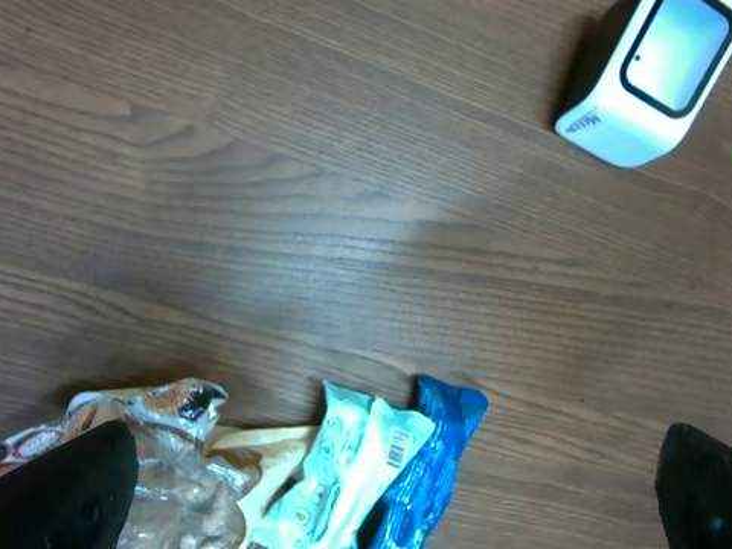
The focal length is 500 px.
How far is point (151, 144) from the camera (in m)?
0.333
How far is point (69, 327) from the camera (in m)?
0.316
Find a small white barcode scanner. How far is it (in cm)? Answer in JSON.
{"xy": [661, 43], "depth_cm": 36.4}
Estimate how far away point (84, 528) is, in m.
0.075
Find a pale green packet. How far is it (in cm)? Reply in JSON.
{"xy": [374, 435], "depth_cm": 32.6}
